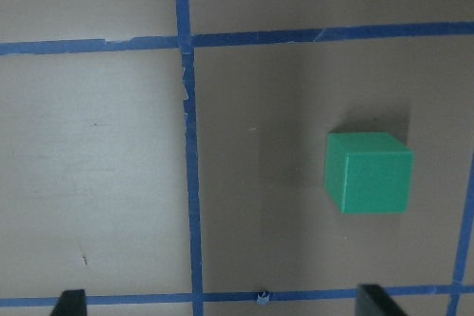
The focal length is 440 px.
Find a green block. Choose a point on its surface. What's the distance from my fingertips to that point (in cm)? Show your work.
Where the fingertips would meet: pixel (217, 297), depth ≈ 16.0 cm
Green block: pixel (369, 165), depth ≈ 32.1 cm
Forward = object depth − fingertip depth = 32.1 − 16.0 = 16.1 cm
Right of the fingertips ≈ 12.3 cm
Down from the fingertips ≈ -3.8 cm
Straight-line distance = √(forward² + right² + down²) = √(16.1² + 12.3² + (-3.8)²) = 20.6 cm
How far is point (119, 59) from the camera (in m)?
0.35
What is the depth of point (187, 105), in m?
0.36
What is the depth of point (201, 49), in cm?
34.7
